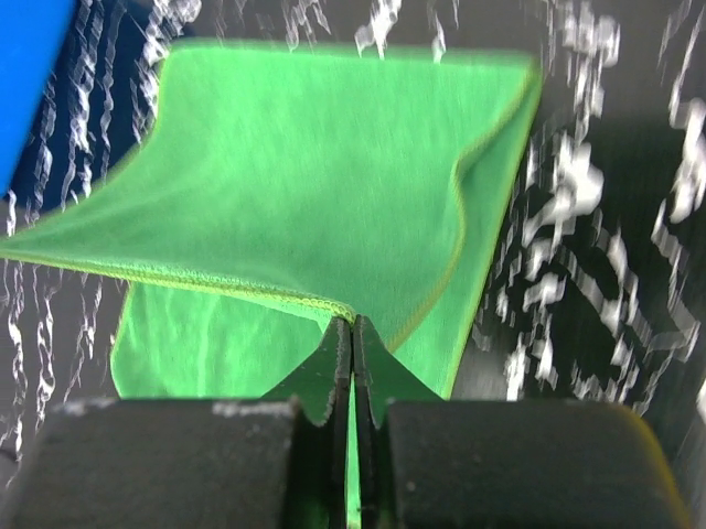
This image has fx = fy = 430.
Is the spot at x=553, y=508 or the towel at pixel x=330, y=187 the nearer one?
spot at x=553, y=508
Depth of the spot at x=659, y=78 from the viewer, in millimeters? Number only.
221
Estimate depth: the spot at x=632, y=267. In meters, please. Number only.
0.224
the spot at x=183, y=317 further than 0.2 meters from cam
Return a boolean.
True
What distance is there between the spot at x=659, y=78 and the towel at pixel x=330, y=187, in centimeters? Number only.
19.4
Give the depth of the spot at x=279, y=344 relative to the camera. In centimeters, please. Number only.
31.2
